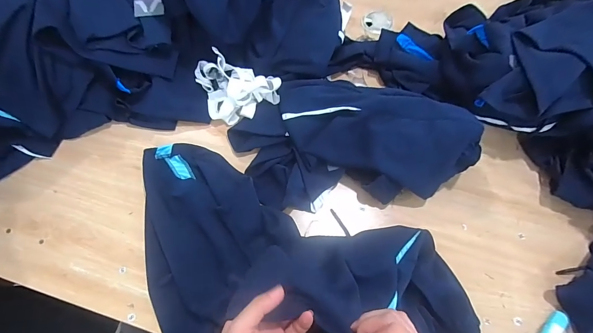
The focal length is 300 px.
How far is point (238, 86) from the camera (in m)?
0.535
